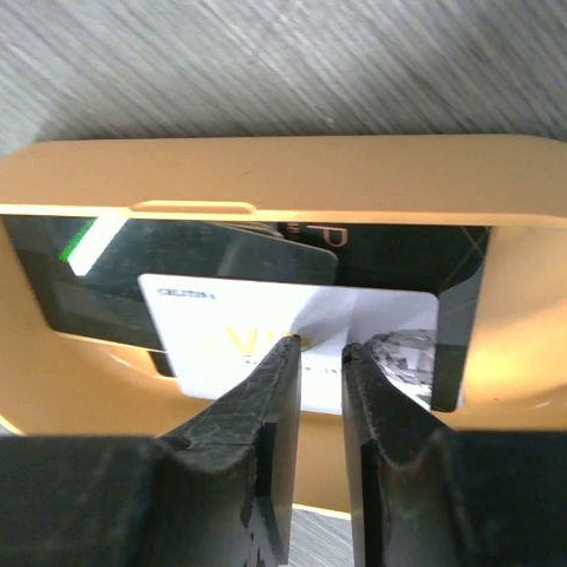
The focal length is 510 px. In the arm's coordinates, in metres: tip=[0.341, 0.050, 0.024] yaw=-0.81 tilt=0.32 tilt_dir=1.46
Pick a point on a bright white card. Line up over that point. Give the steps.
Bright white card: pixel (222, 318)
Going straight down, the gripper lands at: (319, 349)
Gap right in the image ≈ -0.028 m
Gap up in the image ≈ 0.008 m
Image right, in the arm's axes = (cos(yaw), sin(yaw)) = (cos(-0.81), sin(-0.81)) = (0.689, -0.724)
Image up, in the arm's axes = (-sin(yaw), cos(yaw)) = (0.724, 0.689)
Move = gap right · image right + gap up · image up = -0.028 · (0.689, -0.724) + 0.008 · (0.724, 0.689) = (-0.013, 0.026) m
Target = tip + move = (0.341, 0.050) + (-0.013, 0.026) = (0.328, 0.076) m
Distance to move = √((-0.013)² + 0.026²) = 0.029 m
Lined up to begin with (within 0.02 m)? 0.029 ≥ 0.02, so no
